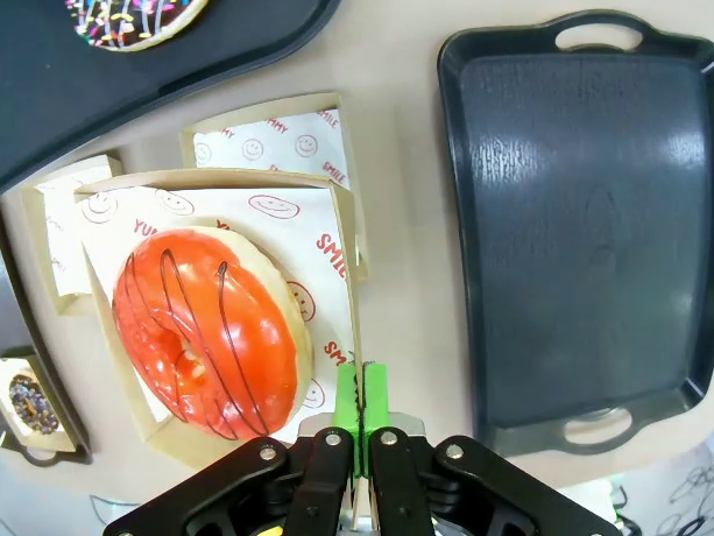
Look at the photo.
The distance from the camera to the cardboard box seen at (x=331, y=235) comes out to 5.3 inches.
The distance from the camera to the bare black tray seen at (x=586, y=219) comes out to 12.6 inches.
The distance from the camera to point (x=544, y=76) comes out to 11.4 inches.
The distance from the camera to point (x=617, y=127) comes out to 11.6 inches.
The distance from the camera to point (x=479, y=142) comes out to 12.2 inches.
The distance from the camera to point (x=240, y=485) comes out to 3.4 inches.
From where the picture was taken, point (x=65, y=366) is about 16.8 inches away.
